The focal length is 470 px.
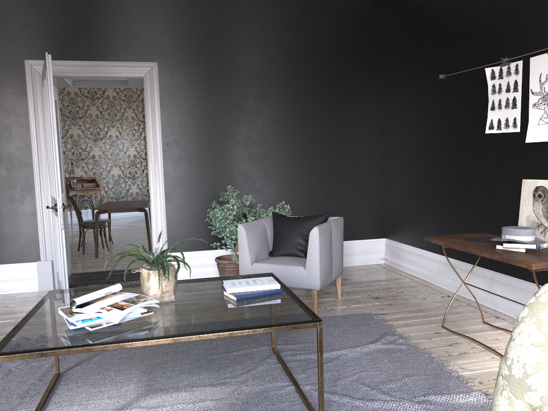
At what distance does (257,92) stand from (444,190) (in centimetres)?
245

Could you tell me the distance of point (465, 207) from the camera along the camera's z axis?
4.53 metres

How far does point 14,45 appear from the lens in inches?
200

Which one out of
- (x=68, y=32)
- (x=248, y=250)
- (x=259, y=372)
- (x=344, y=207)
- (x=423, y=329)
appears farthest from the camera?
(x=344, y=207)

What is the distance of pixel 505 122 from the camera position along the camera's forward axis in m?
3.94

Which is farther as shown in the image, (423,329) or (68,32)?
(68,32)

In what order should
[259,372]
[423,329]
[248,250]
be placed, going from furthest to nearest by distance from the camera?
[248,250] → [423,329] → [259,372]

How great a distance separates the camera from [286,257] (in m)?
4.32

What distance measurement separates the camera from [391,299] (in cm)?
456

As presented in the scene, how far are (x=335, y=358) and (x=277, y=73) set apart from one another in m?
3.72

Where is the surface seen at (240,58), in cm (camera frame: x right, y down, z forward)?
(-40, -185, 562)

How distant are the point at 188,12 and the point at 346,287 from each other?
3.58 metres

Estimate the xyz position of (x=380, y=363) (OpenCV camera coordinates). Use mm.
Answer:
(695, 965, 3090)

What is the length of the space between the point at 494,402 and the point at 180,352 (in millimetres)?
2426

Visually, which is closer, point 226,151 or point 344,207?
point 226,151

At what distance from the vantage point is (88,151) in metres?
12.9

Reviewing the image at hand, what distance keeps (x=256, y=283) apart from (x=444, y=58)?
331cm

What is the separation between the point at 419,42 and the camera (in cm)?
518

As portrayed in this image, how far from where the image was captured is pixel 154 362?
321 cm

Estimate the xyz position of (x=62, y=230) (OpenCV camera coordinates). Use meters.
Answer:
(-1.96, 0.14, 4.40)

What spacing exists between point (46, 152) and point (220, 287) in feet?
11.1

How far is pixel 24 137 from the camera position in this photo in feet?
17.0
